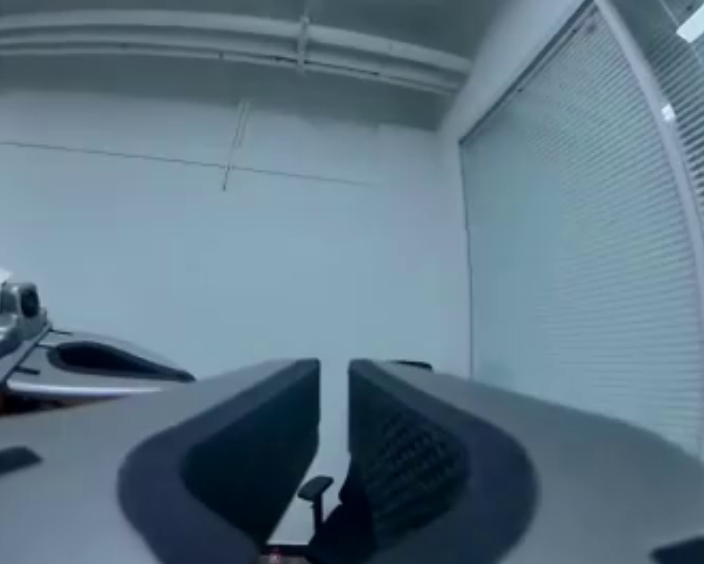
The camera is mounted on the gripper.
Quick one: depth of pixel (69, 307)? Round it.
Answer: 58 inches
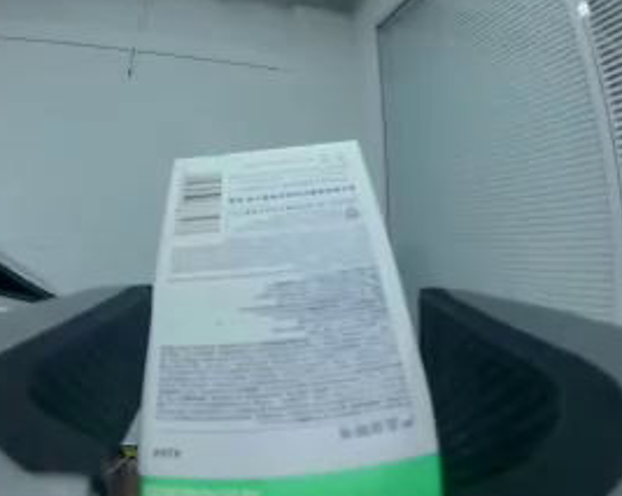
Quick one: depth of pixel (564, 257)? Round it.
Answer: 38 inches
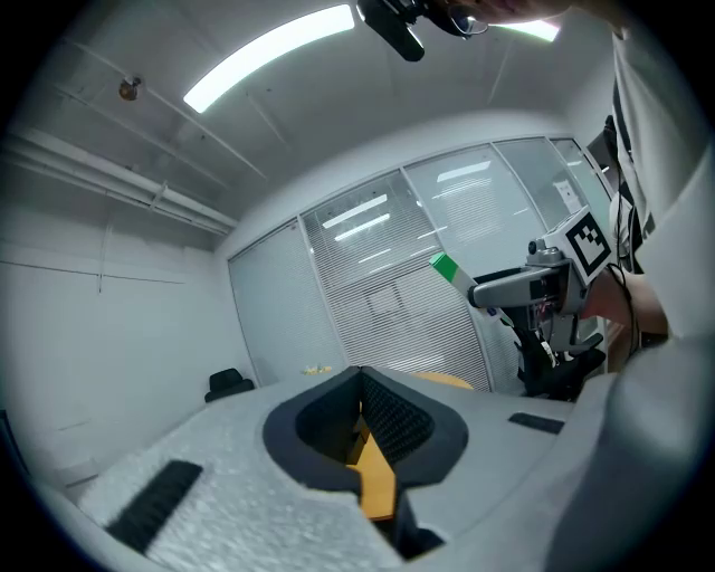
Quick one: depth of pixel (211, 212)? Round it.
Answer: 55 inches
